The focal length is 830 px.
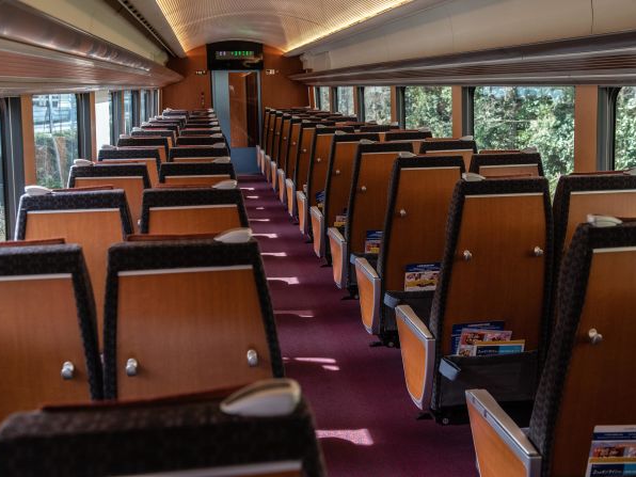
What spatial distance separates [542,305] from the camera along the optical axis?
3.91m

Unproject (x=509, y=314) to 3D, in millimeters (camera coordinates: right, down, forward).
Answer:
(901, 357, 3913)

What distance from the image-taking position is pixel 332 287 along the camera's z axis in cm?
824

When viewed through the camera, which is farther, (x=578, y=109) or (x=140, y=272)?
(x=578, y=109)

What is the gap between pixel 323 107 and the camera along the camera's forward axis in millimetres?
24063

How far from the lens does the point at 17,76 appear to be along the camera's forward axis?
485 centimetres

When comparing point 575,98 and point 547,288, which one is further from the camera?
point 575,98

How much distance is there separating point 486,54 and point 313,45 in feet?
43.6

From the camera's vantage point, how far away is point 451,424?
417 centimetres

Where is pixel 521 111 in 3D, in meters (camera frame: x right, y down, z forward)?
(1.93, -1.20, 7.89)

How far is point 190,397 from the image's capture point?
1.21m

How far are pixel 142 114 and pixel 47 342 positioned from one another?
17343mm

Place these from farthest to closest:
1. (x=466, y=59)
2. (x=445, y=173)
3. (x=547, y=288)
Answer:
1. (x=466, y=59)
2. (x=445, y=173)
3. (x=547, y=288)

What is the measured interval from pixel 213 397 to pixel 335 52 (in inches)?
759

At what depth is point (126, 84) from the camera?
1130cm

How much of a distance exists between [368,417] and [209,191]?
66.0 inches

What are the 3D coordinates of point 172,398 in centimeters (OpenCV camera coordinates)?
(-21, 23, 120)

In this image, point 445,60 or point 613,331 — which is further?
point 445,60

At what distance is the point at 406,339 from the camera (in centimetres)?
446

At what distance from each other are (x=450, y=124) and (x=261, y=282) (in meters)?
8.14

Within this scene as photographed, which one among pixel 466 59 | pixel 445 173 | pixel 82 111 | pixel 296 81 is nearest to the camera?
pixel 445 173

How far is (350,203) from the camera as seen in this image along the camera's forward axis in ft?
20.1

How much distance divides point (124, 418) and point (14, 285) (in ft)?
4.70
